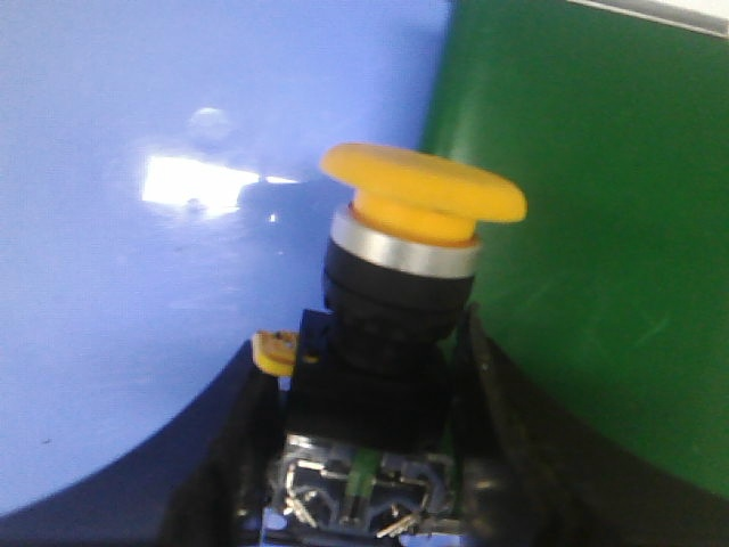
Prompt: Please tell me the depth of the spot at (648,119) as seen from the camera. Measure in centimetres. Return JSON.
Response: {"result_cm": 16.0}

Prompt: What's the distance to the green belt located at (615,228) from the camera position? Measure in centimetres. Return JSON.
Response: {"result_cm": 16.2}

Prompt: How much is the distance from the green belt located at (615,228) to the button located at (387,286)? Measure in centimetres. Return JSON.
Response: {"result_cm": 9.4}

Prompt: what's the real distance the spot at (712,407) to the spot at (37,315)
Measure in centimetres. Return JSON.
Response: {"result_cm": 23.1}

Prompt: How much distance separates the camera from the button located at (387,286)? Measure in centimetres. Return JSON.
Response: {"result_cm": 9.9}

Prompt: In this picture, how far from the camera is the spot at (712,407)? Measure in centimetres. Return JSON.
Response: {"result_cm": 17.0}

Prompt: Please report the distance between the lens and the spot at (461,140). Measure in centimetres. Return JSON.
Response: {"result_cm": 15.6}

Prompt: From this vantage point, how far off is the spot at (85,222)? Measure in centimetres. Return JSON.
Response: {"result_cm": 20.9}

